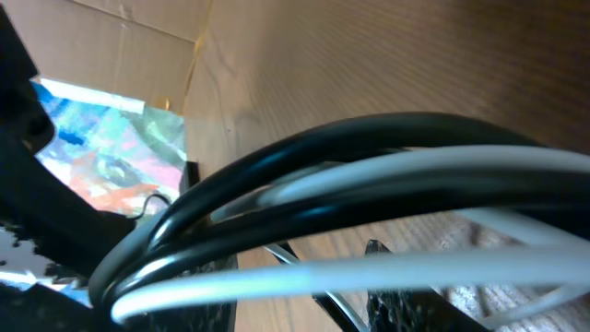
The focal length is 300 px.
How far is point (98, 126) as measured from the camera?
2.738 ft

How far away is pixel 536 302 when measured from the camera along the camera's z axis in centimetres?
9.2

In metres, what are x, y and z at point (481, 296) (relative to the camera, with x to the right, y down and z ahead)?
(0.068, 0.047, 0.106)

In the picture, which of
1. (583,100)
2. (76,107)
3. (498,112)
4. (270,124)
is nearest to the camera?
(583,100)

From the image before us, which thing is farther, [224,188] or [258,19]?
[258,19]

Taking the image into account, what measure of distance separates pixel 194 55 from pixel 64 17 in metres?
0.30

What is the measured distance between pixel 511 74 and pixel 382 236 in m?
0.09

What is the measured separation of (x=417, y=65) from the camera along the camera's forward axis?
0.15 meters

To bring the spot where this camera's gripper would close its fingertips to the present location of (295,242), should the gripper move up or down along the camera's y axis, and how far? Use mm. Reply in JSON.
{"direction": "down", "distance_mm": 22}

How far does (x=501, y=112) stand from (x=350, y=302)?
11.6 centimetres

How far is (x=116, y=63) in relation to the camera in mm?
775

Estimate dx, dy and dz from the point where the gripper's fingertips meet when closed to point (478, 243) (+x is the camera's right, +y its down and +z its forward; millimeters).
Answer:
(70, -6, 15)

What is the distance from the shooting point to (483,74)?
119 millimetres

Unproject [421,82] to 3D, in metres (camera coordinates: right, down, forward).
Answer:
(0.063, -0.040, 0.145)

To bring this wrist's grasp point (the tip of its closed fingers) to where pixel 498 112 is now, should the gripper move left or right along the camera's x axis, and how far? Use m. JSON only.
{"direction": "right", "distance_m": 0.078}

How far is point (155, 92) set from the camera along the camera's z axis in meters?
0.85

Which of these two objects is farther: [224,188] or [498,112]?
[498,112]

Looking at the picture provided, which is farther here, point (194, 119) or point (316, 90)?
point (194, 119)

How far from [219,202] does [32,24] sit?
0.90 meters

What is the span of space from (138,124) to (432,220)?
91.5 cm

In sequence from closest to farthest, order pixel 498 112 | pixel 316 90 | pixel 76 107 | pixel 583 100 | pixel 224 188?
pixel 224 188 < pixel 583 100 < pixel 498 112 < pixel 316 90 < pixel 76 107

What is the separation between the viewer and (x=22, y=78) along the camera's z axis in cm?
10.1

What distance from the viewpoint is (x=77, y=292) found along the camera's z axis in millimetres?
322

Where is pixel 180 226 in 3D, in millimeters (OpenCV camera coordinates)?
(-23, 13, 62)

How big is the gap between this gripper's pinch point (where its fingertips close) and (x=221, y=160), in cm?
35.8

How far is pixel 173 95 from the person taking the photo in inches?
34.34
